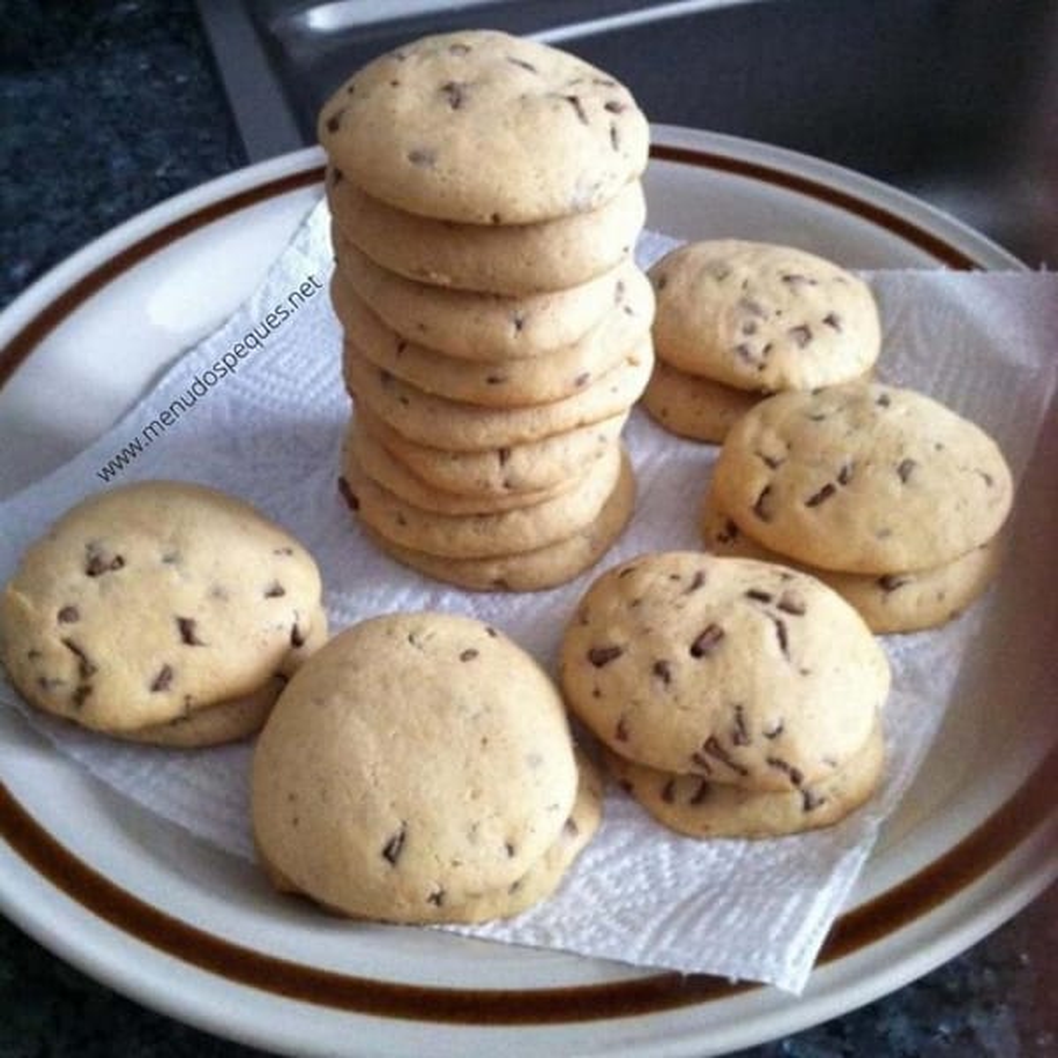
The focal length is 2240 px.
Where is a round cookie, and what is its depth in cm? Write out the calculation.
Pixel: (529, 880)
Endpoints: (283, 891), (596, 831)
Size in pixels = sqrt((596 - 283)^2 + (891 - 831)^2) = 319 px
Physical size ≈ 6.2 cm
Distance from the camera = focal length * physical size / size in pixels = 2240 * 6.2 / 319 = 43.5 cm
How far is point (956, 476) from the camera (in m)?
0.482
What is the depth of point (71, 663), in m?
0.455
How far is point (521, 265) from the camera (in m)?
0.443
